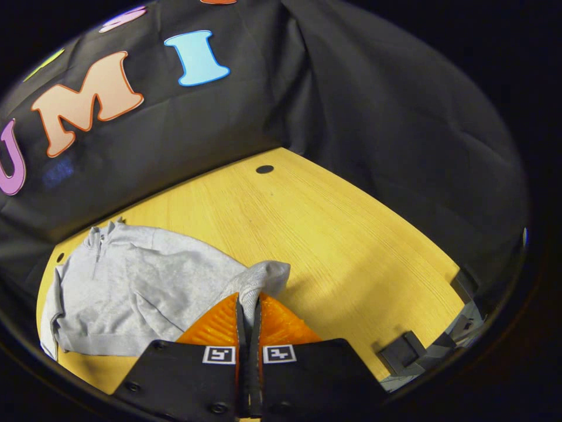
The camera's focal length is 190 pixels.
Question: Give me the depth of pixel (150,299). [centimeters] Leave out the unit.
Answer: 22.1

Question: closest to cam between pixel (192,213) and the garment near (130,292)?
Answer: garment near (130,292)

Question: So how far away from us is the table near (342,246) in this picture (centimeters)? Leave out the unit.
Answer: 30.7

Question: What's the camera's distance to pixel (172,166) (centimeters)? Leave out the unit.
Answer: 53.4

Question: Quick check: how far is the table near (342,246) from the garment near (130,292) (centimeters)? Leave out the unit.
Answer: 39.2

